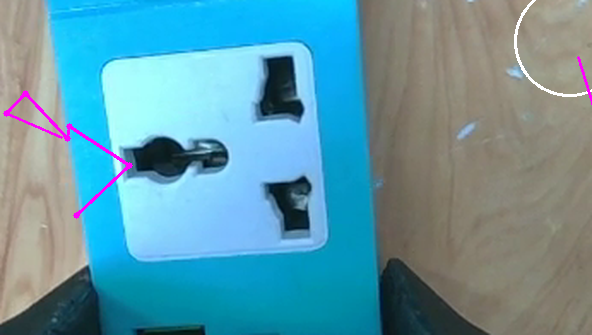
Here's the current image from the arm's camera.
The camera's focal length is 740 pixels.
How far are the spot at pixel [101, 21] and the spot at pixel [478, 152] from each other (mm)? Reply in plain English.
distance from the spot at pixel [101, 21] to the spot at pixel [478, 152] is roughly 74 millimetres

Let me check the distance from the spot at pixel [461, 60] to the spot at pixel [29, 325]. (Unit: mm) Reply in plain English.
From the spot at pixel [461, 60] to the spot at pixel [29, 325] it is 88 millimetres.

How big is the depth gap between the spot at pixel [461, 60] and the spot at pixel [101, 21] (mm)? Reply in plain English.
The spot at pixel [461, 60] is more remote from the camera than the spot at pixel [101, 21] by 24 millimetres.

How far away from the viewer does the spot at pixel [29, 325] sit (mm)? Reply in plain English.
The distance between the lens and the spot at pixel [29, 325] is 104 millimetres.

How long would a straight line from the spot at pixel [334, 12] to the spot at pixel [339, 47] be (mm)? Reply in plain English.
In the real scene, the spot at pixel [334, 12] and the spot at pixel [339, 47] are separated by 5 millimetres, point to point.

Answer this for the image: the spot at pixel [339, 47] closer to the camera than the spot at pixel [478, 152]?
Yep.

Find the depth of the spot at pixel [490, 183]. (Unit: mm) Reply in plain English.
The camera's distance to the spot at pixel [490, 183] comes out to 143 millimetres.

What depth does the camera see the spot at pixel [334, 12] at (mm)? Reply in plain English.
In camera coordinates, the spot at pixel [334, 12] has a depth of 112 millimetres.

